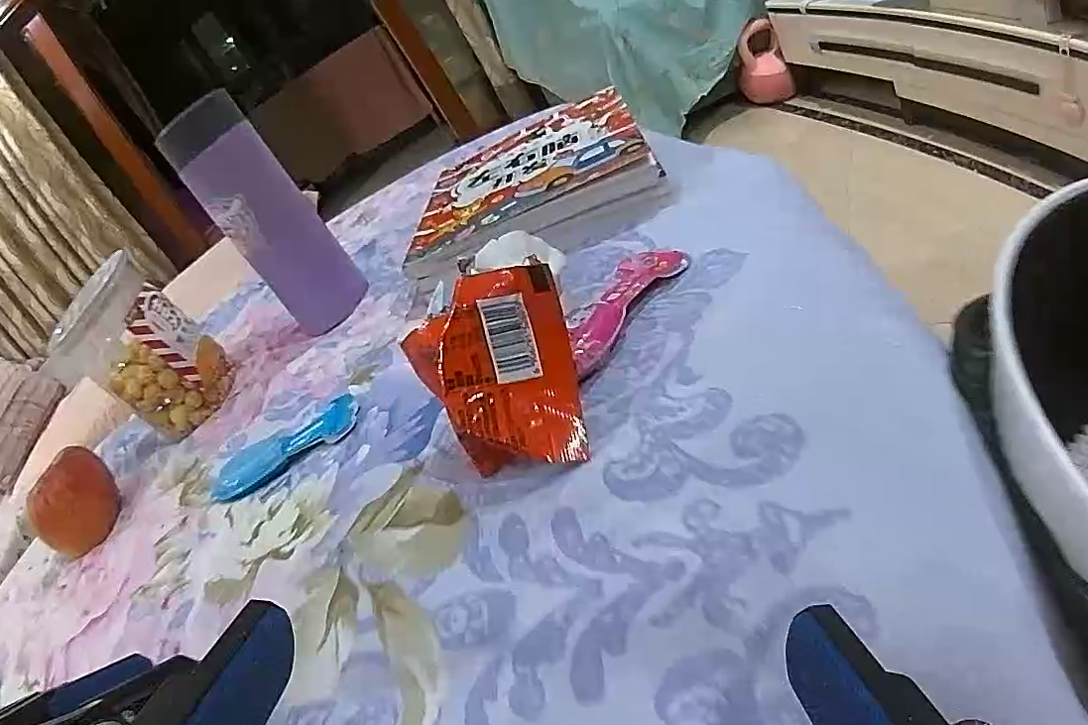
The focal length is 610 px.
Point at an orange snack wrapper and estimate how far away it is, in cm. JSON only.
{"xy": [498, 357], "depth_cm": 20.1}
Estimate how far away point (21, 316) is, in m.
2.07
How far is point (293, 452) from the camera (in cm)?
32.0
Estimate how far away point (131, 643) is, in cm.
27.3
